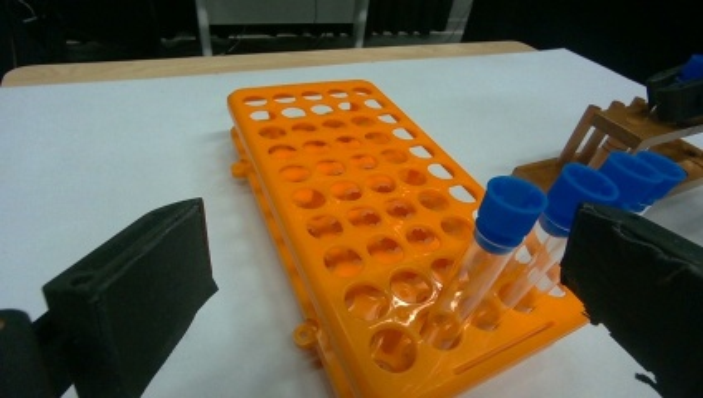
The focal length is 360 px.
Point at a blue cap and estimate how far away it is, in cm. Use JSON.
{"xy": [513, 203], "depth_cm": 10.3}
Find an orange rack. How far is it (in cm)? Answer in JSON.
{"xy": [370, 199], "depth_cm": 20.0}
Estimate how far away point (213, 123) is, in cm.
32.2
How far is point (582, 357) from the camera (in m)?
0.20
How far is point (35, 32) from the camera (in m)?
1.29
